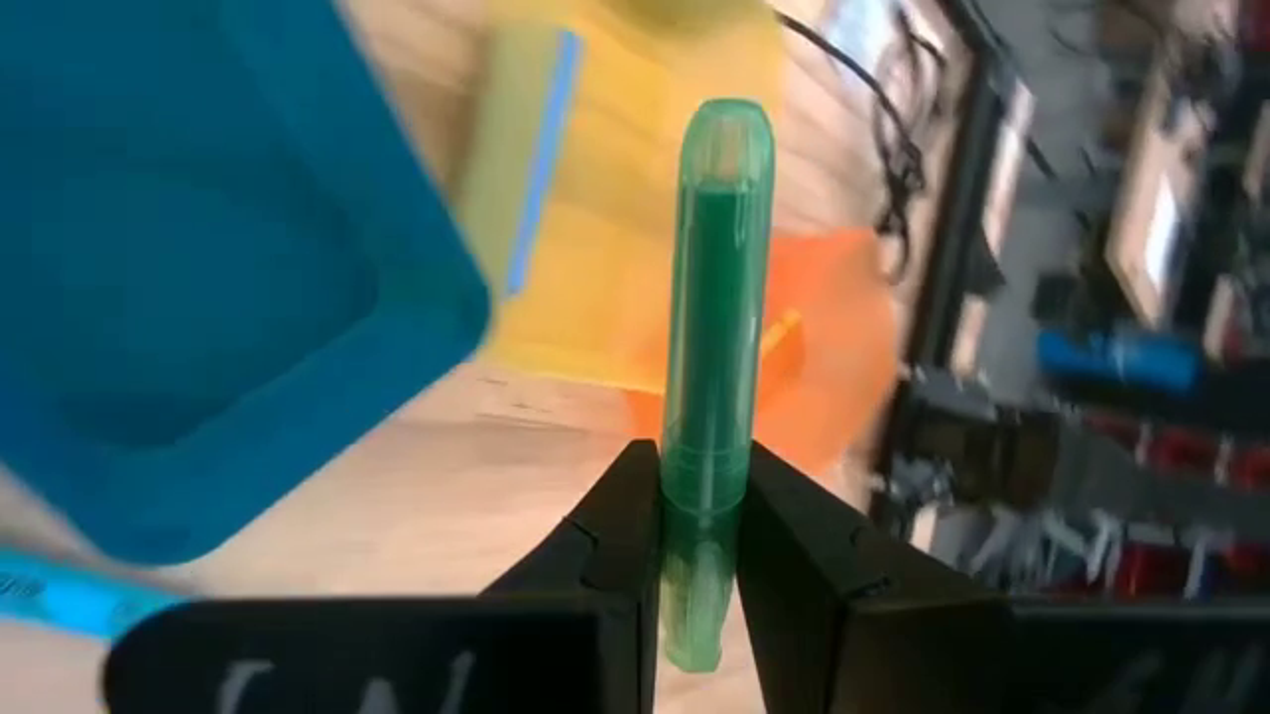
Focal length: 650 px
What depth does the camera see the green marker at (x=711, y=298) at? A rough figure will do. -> 8 cm
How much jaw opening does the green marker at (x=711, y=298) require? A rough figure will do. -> 1 cm
